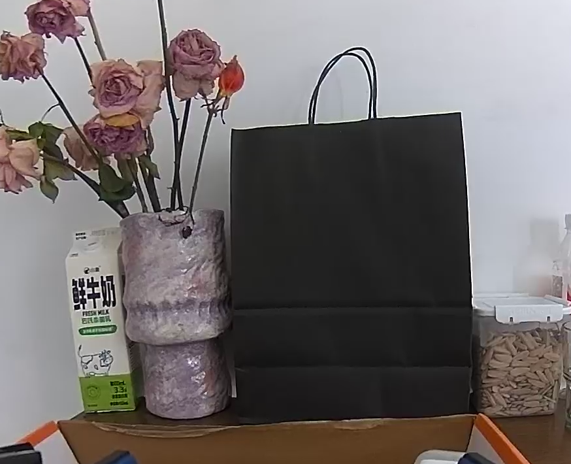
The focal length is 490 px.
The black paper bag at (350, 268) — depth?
19.9 inches
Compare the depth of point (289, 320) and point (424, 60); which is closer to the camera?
point (289, 320)
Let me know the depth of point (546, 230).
22.2 inches
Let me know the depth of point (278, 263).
20.5 inches
